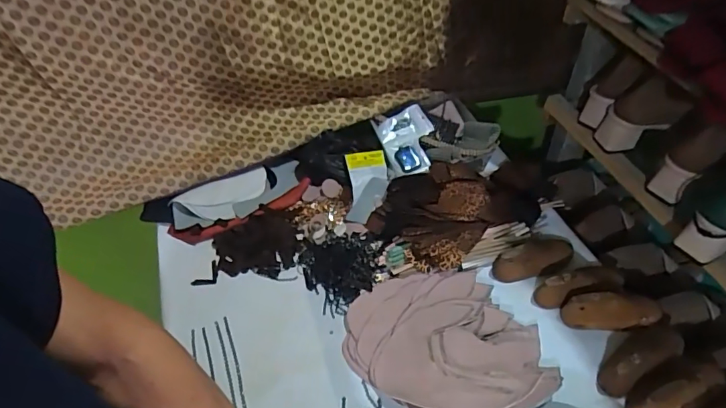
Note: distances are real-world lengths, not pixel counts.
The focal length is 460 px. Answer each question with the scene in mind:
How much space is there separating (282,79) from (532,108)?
2.105 feet

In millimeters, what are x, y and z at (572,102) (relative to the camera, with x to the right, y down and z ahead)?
(417, -204, 927)

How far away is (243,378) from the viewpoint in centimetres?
64.8

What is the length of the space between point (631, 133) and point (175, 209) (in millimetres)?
786

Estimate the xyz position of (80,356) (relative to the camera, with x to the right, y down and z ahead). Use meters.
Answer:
(-0.197, 0.106, 0.312)

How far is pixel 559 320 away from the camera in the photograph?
28.04 inches

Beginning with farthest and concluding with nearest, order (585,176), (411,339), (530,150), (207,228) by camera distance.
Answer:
(530,150) > (585,176) > (207,228) > (411,339)

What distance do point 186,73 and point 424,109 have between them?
1.552ft

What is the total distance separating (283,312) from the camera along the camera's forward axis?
720 mm

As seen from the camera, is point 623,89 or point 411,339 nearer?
point 411,339

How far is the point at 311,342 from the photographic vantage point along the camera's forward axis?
2.233 ft

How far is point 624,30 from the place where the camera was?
647 millimetres

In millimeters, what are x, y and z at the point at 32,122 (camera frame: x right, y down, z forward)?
(-599, -147, 791)

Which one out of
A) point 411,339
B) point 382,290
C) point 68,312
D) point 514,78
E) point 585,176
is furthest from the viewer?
point 514,78

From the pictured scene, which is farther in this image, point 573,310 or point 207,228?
point 207,228

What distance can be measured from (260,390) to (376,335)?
180 millimetres

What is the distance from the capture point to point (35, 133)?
2.640 ft

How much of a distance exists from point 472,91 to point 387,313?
609 millimetres

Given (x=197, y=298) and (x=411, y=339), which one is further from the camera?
(x=197, y=298)

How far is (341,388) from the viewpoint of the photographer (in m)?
0.635

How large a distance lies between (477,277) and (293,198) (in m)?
0.353

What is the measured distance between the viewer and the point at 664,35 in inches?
22.82

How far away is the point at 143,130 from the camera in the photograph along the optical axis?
86.9 cm
